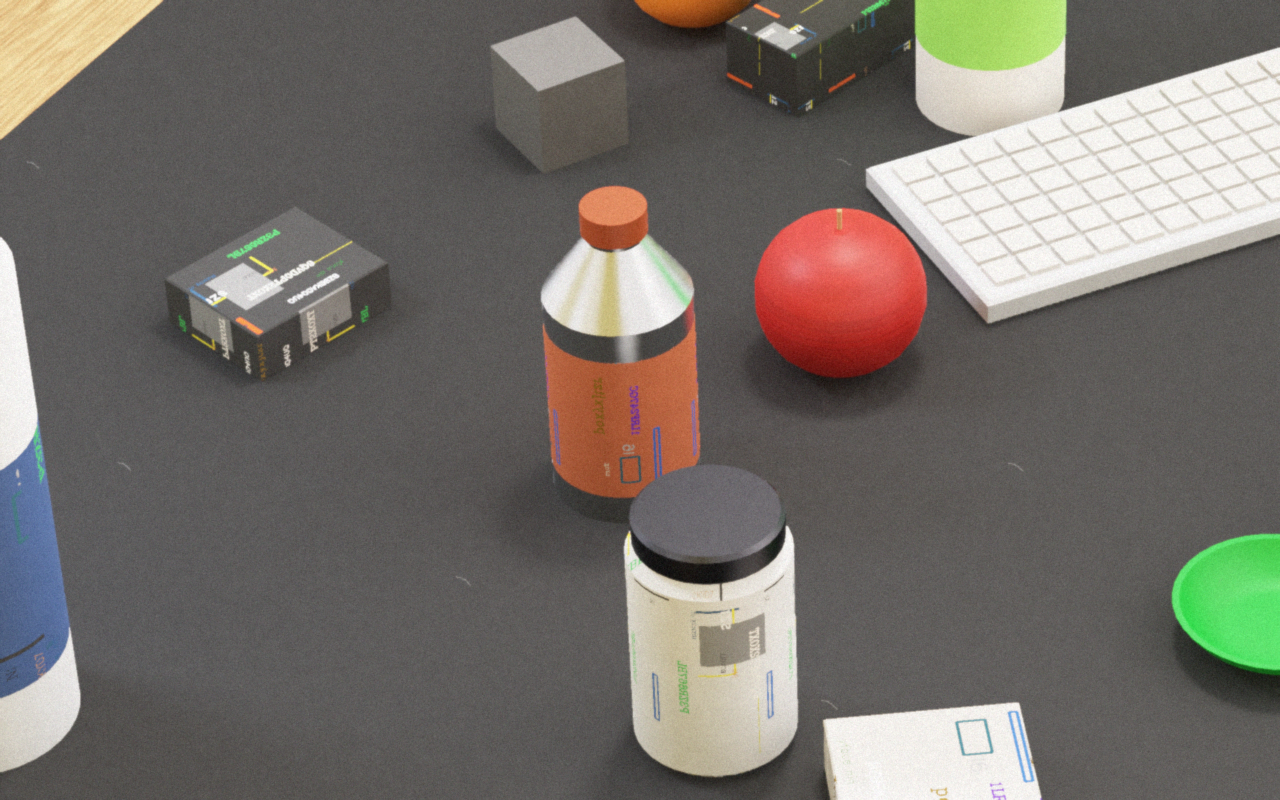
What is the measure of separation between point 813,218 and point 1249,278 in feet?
0.745

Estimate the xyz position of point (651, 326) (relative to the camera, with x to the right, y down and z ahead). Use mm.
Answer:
(5, -32, 1974)

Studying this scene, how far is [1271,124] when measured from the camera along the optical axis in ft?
7.358

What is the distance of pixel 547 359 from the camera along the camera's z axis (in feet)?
6.595

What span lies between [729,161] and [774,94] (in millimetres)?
55

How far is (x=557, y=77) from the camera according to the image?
88.22 inches

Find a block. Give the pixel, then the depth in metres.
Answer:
[559, 94], 2.240 metres

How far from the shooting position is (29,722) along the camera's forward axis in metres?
1.911

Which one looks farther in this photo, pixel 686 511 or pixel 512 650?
pixel 512 650

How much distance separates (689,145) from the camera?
227.7cm

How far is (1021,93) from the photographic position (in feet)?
7.412

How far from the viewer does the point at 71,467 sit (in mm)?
2085

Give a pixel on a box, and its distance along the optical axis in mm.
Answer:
(278, 293), 2142 mm

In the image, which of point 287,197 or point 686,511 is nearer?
point 686,511

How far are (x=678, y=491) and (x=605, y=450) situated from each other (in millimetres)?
158

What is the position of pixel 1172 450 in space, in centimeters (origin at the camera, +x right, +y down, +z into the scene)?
(24.6, 2.3, 206.3)

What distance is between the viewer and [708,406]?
210.3 cm

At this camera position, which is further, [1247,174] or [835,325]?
[1247,174]

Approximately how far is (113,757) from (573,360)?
0.269 meters
